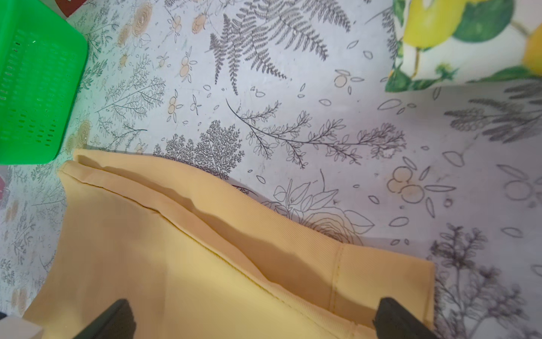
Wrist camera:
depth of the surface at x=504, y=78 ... 4.3 inches
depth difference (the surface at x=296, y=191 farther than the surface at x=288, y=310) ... 0.9 inches
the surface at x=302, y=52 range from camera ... 7.0 inches
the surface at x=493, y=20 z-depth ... 3.9 inches
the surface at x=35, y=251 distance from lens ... 14.7 inches
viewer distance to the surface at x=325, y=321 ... 5.2 inches
